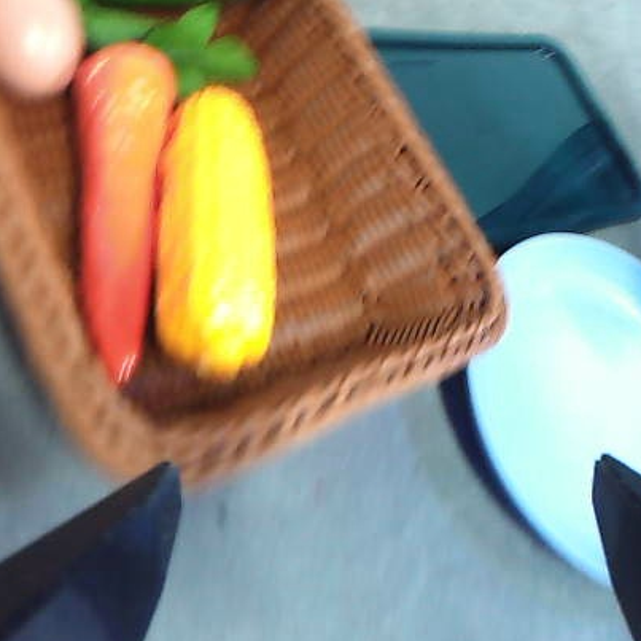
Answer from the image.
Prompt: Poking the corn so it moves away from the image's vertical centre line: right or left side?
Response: right

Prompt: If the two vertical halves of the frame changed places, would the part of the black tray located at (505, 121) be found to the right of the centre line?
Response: no

